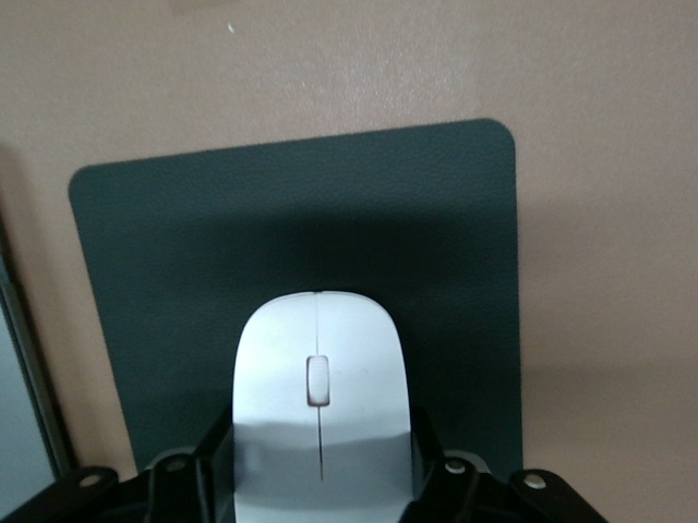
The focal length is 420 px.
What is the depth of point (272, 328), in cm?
14.8
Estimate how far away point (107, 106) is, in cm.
14.4
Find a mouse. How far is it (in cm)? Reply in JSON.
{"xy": [323, 441], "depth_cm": 13.8}
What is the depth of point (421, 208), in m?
0.148
